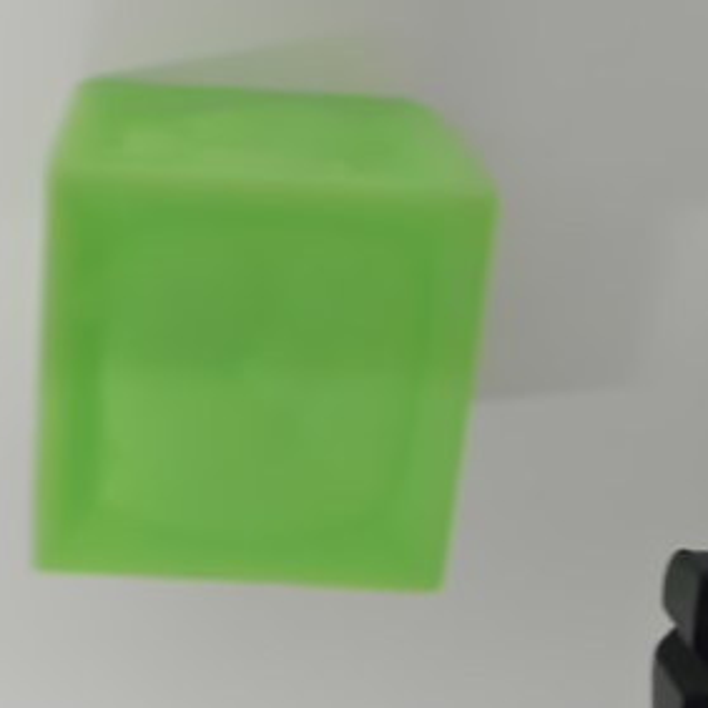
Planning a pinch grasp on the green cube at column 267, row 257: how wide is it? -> 0.051 m
